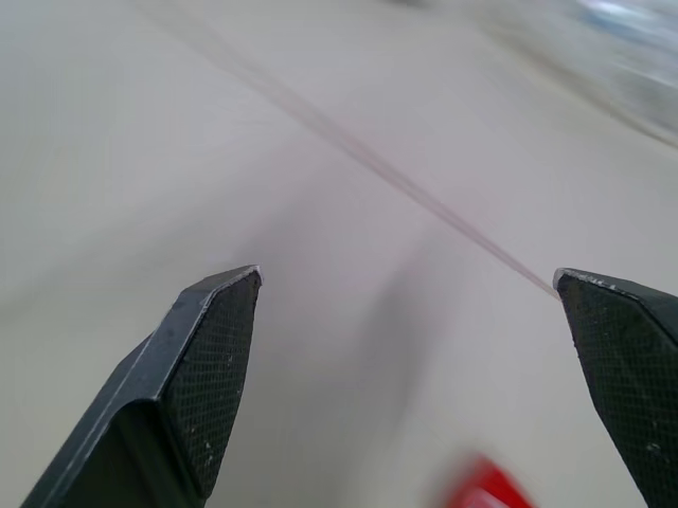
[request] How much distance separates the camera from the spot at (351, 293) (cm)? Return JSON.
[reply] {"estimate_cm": 16.5}
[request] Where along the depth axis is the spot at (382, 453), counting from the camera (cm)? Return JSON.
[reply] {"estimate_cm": 13.3}
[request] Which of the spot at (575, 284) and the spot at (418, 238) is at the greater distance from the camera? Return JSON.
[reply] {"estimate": "spot at (418, 238)"}
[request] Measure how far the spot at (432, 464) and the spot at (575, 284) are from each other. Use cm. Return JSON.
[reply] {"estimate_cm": 7.6}
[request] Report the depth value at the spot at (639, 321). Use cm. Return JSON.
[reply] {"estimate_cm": 6.9}
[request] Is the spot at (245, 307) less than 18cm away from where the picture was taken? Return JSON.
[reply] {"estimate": true}
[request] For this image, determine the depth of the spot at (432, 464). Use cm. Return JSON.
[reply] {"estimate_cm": 13.3}
